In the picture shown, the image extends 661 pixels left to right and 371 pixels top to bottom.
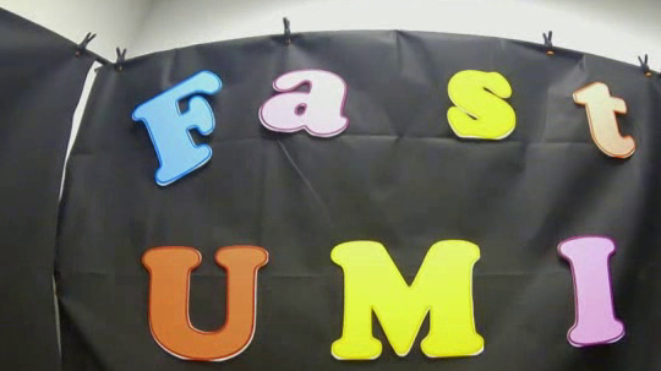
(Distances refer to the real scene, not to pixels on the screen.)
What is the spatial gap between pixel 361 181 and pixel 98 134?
2.445ft

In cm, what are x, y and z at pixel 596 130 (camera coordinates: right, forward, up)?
(67.5, 85.1, 21.5)

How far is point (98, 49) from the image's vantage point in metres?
1.08

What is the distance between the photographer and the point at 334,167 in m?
0.91

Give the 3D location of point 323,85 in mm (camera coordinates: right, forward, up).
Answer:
(-22, 1005, 305)

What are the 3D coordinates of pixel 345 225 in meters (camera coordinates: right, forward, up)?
(0.034, 0.859, -0.101)

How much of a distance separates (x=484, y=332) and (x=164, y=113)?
101.9 centimetres

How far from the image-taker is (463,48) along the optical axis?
40.45 inches

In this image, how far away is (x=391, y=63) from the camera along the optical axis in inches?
39.93

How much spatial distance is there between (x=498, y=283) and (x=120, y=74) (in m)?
1.26

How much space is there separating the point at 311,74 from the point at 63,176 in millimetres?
722

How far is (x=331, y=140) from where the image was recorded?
0.94 m

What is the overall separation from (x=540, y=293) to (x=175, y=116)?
103.6cm

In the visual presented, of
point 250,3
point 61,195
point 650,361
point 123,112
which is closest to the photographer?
point 650,361

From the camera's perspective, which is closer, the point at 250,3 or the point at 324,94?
the point at 324,94

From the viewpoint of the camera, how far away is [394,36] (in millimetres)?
1050

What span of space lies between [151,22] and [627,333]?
181.6 centimetres

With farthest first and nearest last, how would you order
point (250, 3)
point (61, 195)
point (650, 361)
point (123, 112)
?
point (250, 3) > point (123, 112) > point (61, 195) > point (650, 361)

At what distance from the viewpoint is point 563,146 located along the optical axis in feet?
2.87

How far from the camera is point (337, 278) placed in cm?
81.3

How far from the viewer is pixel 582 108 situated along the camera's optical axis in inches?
35.20

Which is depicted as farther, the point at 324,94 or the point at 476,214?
the point at 324,94
